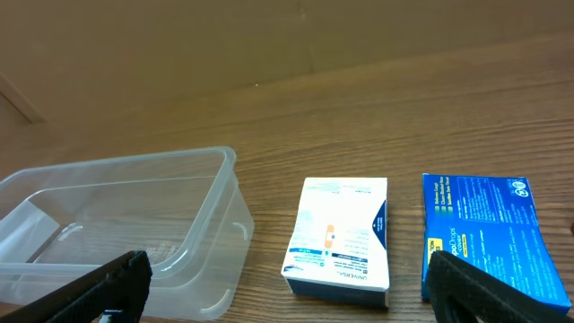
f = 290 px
<question>Going 0.4 m along the direction the fingers point: short of the container at <156, 203> still? Reply YES or NO.</question>
<answer>NO</answer>
<question>Does the end effector need a leftward or rightward shift to align with the container at <156, 203>?</question>
<answer>left</answer>
